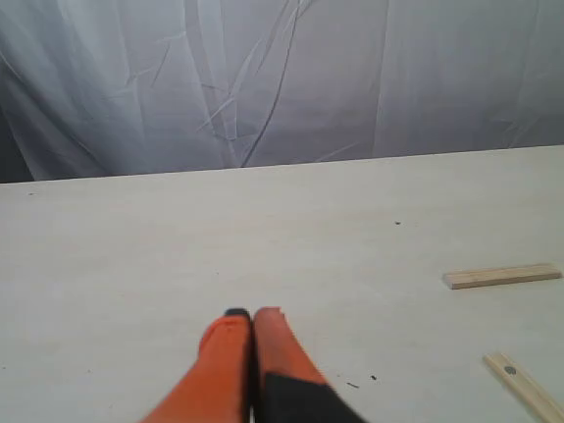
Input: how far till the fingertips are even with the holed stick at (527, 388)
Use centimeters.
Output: 17.8 cm
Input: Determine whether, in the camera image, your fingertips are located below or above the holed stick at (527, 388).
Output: Above
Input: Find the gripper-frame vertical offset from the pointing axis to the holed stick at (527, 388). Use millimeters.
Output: Down: 164 mm
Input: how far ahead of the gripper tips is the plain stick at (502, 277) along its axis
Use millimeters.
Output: 304 mm
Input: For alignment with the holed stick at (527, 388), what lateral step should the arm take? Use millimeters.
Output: Right: 195 mm
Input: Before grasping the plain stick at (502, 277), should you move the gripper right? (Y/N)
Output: Y
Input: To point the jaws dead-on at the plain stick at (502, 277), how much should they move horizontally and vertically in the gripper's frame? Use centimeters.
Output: Right: 23.5 cm, then down: 14.3 cm
